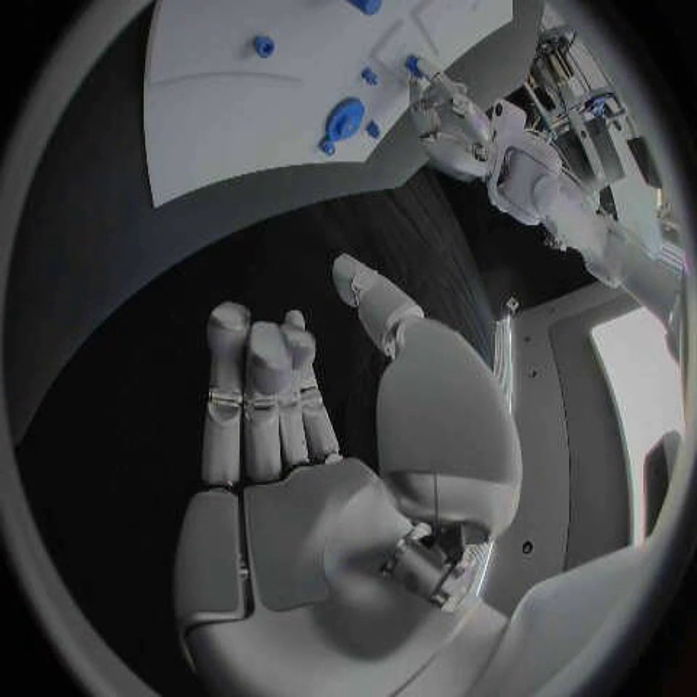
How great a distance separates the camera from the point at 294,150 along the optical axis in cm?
20.7

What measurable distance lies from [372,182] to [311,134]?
1.228 ft

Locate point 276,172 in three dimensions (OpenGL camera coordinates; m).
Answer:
(-0.095, 0.202, -0.229)

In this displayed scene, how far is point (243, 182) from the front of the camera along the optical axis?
20.2 centimetres

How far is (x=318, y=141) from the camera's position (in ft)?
0.723

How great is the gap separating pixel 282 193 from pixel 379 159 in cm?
27.0

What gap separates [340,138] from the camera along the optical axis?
0.216 metres

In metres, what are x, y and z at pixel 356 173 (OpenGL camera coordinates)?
(0.032, 0.334, -0.398)

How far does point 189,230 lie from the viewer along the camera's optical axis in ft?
0.626

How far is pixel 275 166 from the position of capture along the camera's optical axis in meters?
0.211

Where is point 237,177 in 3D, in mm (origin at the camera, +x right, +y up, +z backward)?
(-130, 169, -187)

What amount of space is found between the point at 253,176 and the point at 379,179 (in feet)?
1.481

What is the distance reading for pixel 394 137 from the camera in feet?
1.075

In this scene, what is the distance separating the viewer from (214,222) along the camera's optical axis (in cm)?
22.1

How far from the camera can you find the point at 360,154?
1.051 ft
